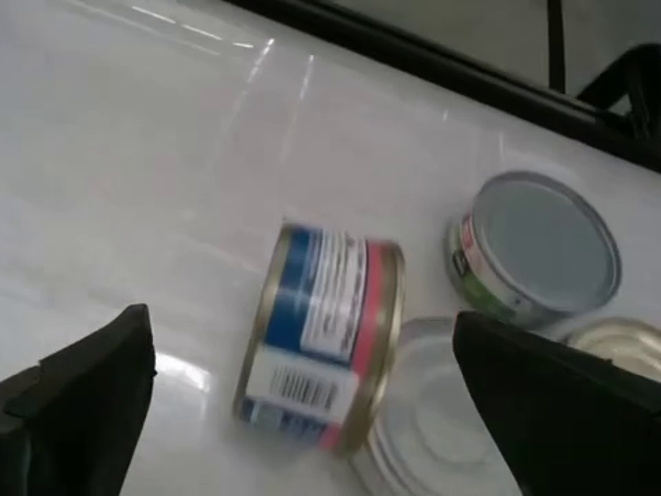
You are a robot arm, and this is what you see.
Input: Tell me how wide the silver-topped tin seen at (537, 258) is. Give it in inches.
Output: About 3.2in.
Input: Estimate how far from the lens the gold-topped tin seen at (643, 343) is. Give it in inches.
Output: About 8.9in.
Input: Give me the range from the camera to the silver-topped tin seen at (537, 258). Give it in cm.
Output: About 22.0cm.
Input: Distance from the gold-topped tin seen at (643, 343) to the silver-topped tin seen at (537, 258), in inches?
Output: About 2.9in.
